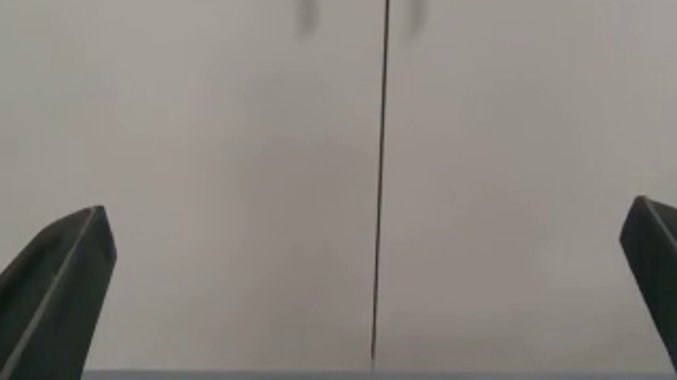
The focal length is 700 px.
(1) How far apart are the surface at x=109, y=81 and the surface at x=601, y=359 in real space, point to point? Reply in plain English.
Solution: Straight-line distance, the surface at x=109, y=81 to the surface at x=601, y=359: 583 millimeters.
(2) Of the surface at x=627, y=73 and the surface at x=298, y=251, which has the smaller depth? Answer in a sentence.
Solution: Out of the surface at x=627, y=73 and the surface at x=298, y=251, closest to the camera is the surface at x=627, y=73.
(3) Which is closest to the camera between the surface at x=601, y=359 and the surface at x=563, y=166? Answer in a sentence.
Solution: Comparing the surface at x=601, y=359 and the surface at x=563, y=166, the smaller distance from the camera belongs to the surface at x=563, y=166.
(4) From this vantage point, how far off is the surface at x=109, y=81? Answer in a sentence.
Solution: From the lens, the surface at x=109, y=81 is about 562 millimeters away.
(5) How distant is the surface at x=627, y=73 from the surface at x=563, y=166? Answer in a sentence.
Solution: The actual distance between the surface at x=563, y=166 and the surface at x=627, y=73 is close to 94 millimeters.
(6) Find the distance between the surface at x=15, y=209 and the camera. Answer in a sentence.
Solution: From the viewpoint of this photo, the surface at x=15, y=209 is 637 millimeters away.
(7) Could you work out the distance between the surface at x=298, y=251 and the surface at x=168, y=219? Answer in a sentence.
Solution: As the crow flies, the surface at x=298, y=251 to the surface at x=168, y=219 is 126 millimeters.
